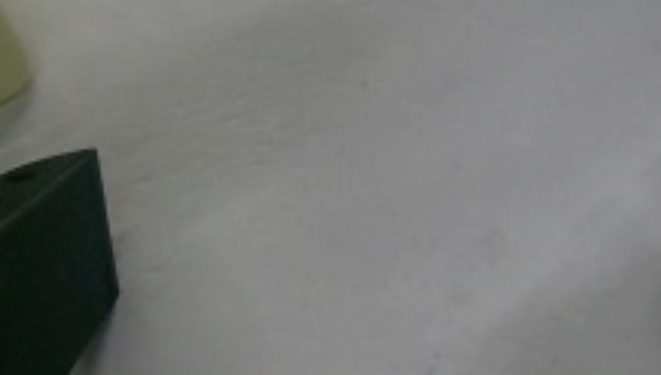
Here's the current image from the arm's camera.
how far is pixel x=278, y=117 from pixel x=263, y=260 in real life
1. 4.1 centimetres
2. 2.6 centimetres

2.

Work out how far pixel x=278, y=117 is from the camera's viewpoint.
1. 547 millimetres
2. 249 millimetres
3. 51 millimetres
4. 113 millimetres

4.

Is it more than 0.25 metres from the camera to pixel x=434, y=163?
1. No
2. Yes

1.

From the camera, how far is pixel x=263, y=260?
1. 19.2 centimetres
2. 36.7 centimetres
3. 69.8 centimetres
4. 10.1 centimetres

4.

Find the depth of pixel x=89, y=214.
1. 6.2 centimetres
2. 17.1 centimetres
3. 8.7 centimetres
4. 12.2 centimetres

3.

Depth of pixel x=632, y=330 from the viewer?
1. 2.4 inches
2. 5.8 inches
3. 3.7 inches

3.

